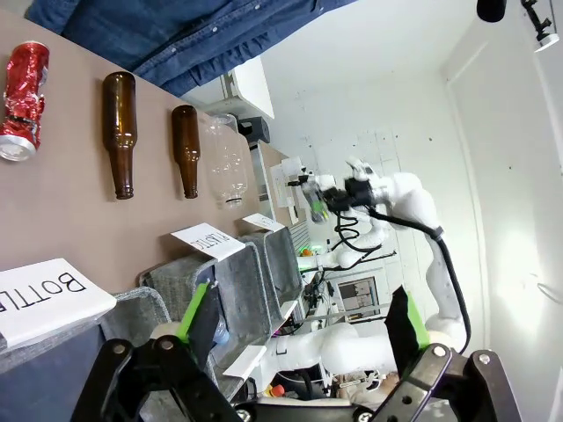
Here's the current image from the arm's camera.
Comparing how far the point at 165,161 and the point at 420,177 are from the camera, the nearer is the point at 165,161.
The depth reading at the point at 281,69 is 3.07 meters.
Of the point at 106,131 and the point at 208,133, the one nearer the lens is the point at 106,131.
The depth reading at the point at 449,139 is 3.28 meters.
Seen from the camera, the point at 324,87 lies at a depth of 3.54 meters.
